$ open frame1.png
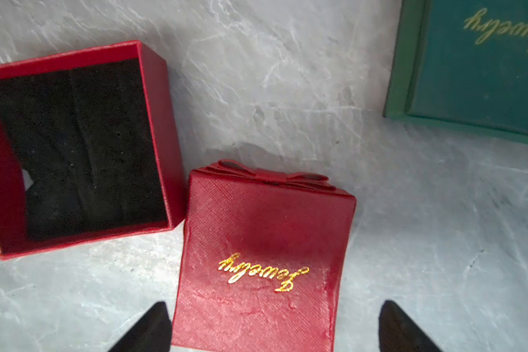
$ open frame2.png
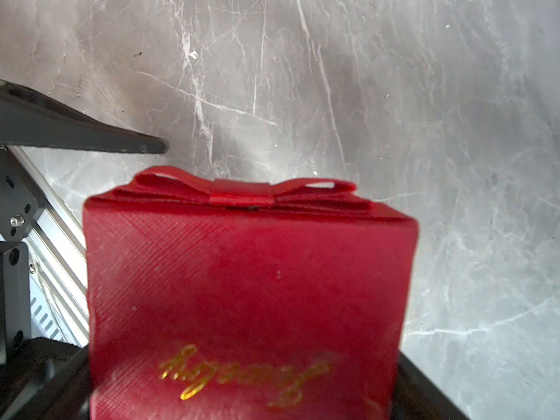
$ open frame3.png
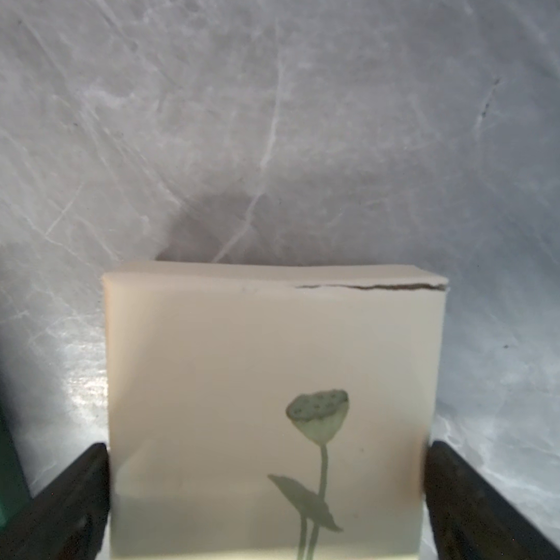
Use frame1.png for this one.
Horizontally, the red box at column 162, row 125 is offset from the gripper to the left.
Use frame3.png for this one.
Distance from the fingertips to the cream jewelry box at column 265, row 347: four centimetres.
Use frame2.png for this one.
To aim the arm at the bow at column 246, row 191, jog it zero centimetres to the right and five centimetres up.
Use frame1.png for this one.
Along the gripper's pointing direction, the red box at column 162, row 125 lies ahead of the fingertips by seven centimetres.
